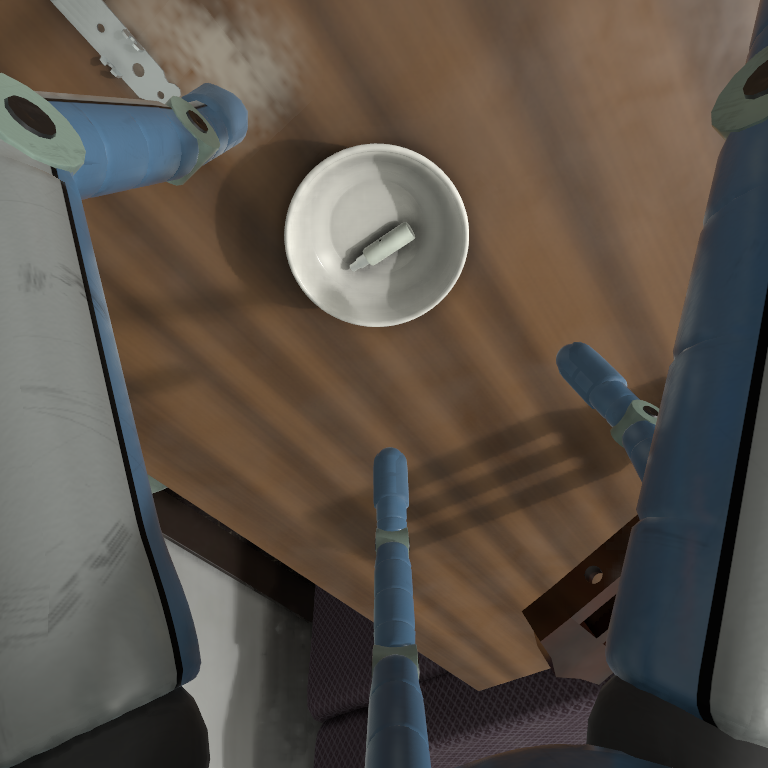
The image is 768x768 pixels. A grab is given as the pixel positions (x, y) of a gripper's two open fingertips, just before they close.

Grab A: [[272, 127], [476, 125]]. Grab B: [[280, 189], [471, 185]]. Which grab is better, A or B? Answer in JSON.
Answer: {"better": "B", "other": "slips"}

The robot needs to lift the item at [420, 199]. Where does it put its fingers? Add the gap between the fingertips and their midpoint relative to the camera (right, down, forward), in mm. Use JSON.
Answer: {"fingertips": [[287, 176], [474, 208]], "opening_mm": 90, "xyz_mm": [0, -91, 230]}

